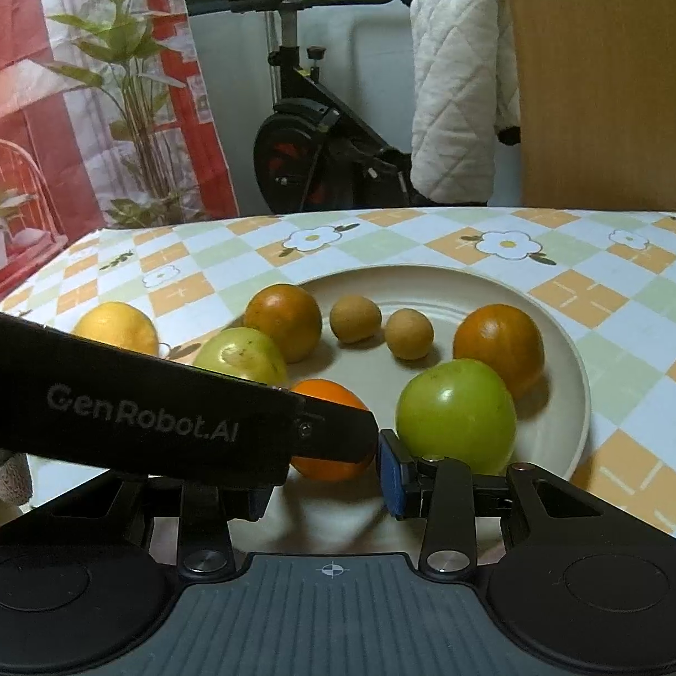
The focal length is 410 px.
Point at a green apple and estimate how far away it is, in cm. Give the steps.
Pixel: (243, 352)
Edge pixels: (205, 343), (285, 363)
Span in pixels = sqrt((285 - 205)^2 + (363 - 343)^2) = 82 px
Physical span: about 4.0 cm
Depth = focal length * physical span / span in pixels = 410 * 4.0 / 82 = 20.0 cm
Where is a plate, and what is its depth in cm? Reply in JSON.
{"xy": [311, 517], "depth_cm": 15.7}
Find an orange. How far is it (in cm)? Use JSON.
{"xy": [498, 335], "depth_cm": 16.3}
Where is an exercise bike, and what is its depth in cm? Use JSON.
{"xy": [320, 158], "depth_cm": 115.9}
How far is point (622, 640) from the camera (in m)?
0.032
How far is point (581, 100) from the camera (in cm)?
37.6
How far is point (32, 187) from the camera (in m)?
0.746
